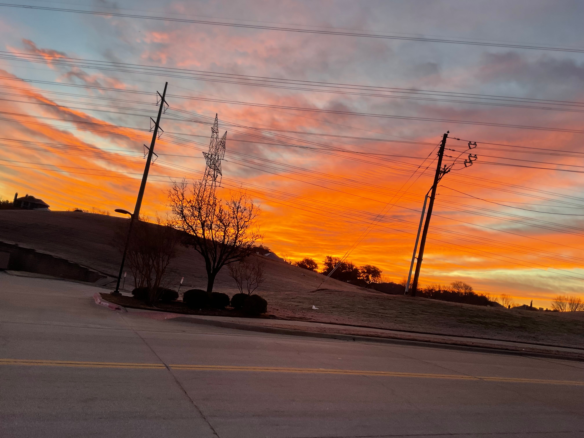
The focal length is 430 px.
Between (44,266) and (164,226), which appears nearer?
(164,226)

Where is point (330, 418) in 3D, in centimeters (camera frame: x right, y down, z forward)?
(53, 271, 580)

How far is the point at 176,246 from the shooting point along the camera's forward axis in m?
54.8

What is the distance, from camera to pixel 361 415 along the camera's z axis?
6078mm

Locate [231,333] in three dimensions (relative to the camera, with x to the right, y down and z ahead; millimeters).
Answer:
(-1889, 3581, 13312)

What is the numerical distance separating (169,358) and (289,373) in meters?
2.35

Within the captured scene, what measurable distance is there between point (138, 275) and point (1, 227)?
25.5 meters

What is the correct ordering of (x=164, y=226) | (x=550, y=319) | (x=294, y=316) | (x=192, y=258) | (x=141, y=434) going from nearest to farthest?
(x=141, y=434)
(x=294, y=316)
(x=164, y=226)
(x=550, y=319)
(x=192, y=258)

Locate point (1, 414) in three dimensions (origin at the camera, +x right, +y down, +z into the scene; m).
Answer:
(-3.12, 2.10, 4.59)

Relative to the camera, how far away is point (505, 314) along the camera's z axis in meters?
30.3

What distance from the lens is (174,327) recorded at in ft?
43.9

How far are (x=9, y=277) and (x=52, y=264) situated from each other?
11519 millimetres

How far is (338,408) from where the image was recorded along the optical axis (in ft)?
20.7

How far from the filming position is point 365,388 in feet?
25.5

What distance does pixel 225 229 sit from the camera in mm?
27391

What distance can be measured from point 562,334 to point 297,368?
2438 centimetres

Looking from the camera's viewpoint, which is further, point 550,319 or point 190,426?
point 550,319

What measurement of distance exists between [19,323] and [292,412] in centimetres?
772

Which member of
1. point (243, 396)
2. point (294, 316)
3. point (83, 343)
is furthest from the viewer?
point (294, 316)

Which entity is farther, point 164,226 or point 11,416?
point 164,226

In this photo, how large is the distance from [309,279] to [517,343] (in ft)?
161

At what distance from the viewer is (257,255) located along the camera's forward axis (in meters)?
61.4

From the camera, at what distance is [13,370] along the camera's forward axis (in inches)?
242
